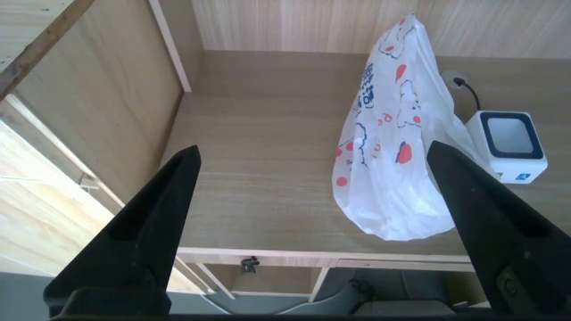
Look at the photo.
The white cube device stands 6.2cm high.
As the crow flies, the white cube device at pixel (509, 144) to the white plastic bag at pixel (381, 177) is 24.1cm.
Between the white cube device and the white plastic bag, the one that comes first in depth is the white plastic bag.
